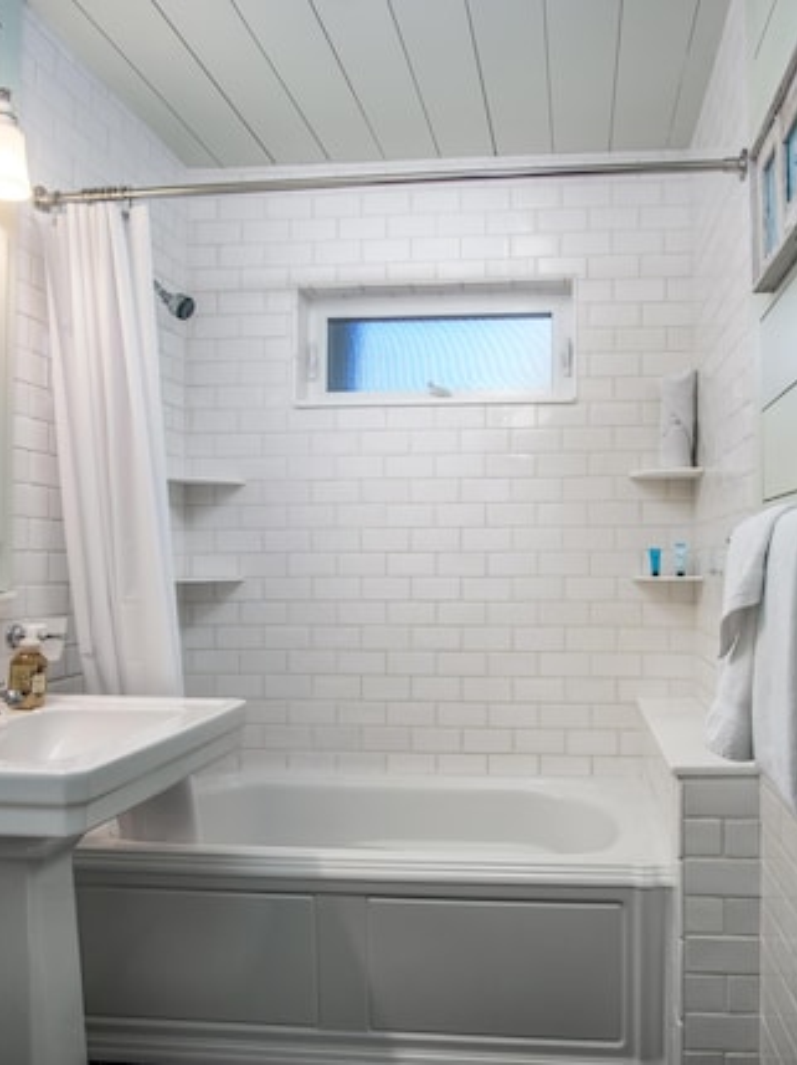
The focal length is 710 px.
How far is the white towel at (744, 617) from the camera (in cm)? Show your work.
Edges: (759, 512), (726, 760)
Actual size ≈ 38.3 cm
Size in the image = √((759 − 726)² + (760 − 512)²) = 250 px
Distance = focal length × actual size ÷ size in the image = 710 × 38.3 ÷ 250 = 108.8 cm
